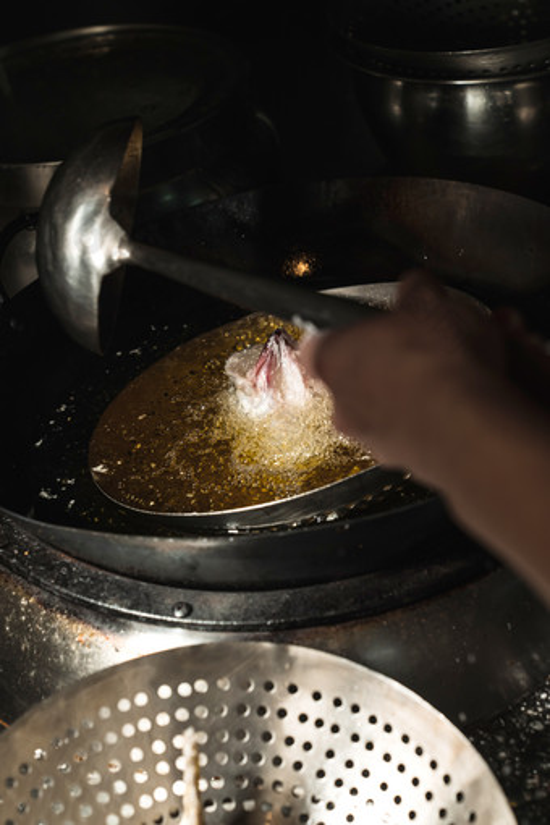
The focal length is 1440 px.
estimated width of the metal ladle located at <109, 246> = 14.2 cm.
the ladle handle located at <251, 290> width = 1.6 cm.
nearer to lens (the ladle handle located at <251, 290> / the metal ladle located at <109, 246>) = The ladle handle.
